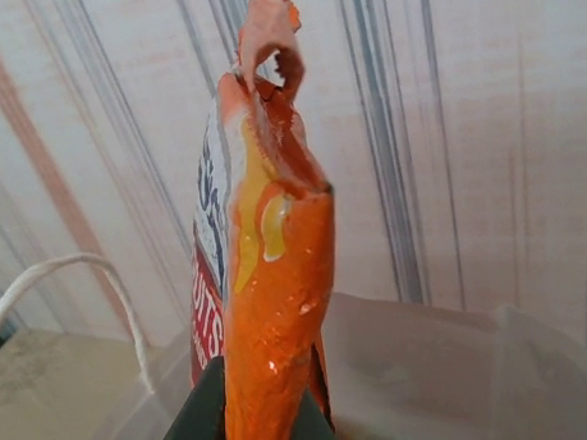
From this vantage point, how far off is the spot at (x=138, y=156)? (in metres) Number only.
0.447

does the spot at (x=328, y=24) exceed 0.5 m in distance from the camera
no

i need the depth for the spot at (x=471, y=47)
(in metres) Number only.
0.307

I'd like the distance from the camera to the spot at (x=562, y=174). (in metres) Number only.
0.335

How much distance separates the camera from the spot at (x=62, y=8)? (in metres) Number only.
0.380

So how far away from us is the spot at (x=166, y=154) in this picture? (in metres) Number only.
0.434

